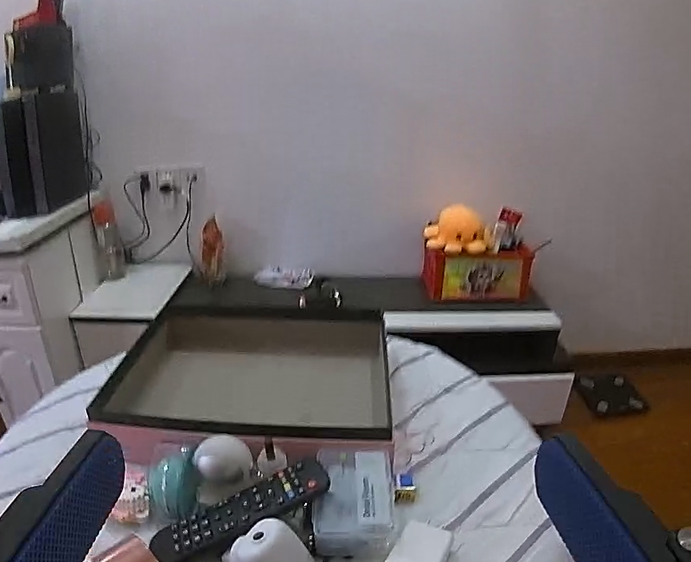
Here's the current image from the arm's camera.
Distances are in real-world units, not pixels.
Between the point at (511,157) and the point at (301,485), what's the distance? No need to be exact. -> The distance is about 1.5 meters.
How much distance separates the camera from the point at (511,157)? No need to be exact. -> 1.6 meters, roughly.
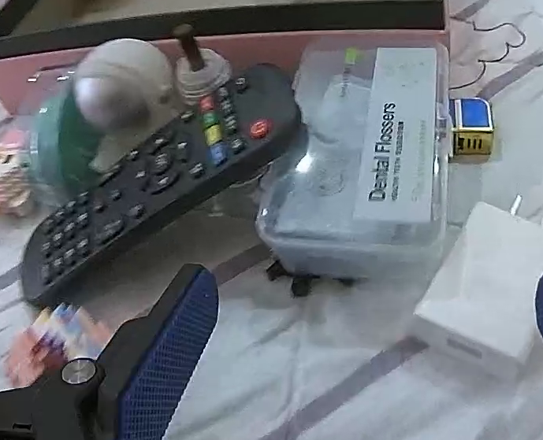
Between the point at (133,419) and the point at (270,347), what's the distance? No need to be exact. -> The distance is about 0.1 meters.
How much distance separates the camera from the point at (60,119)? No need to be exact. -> 0.2 meters, roughly.
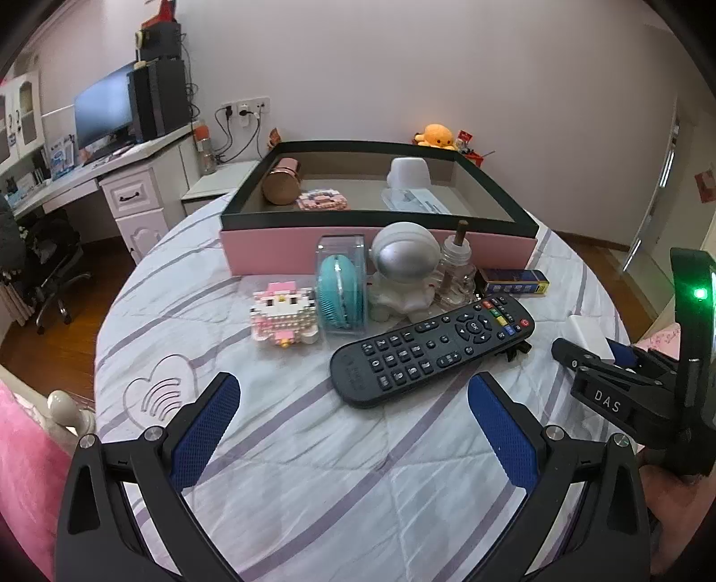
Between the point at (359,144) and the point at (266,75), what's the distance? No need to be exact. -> The distance is about 1.1 meters.
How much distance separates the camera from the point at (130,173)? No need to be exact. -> 0.7 meters, roughly.
